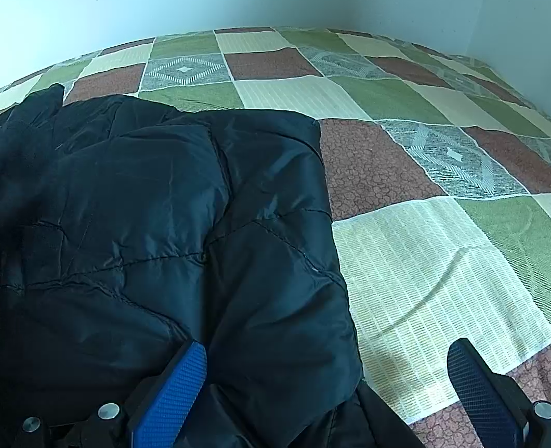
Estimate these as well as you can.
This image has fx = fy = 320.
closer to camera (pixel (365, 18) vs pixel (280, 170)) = pixel (280, 170)
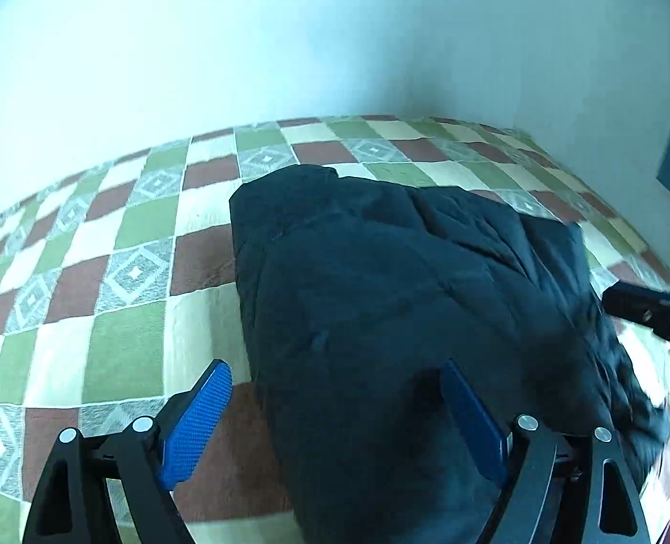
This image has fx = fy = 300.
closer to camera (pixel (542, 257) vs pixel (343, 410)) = pixel (343, 410)
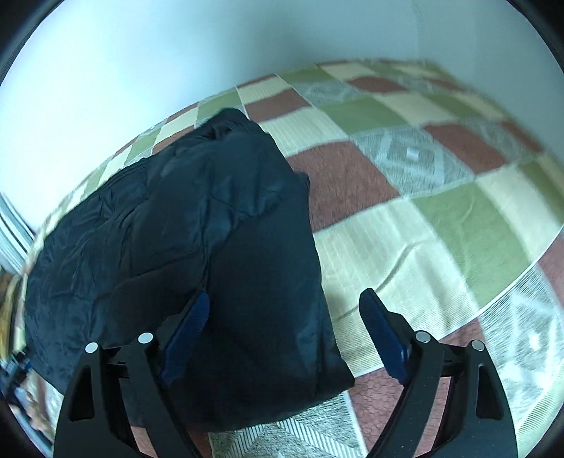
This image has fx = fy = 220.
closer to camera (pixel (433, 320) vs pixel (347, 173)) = pixel (433, 320)
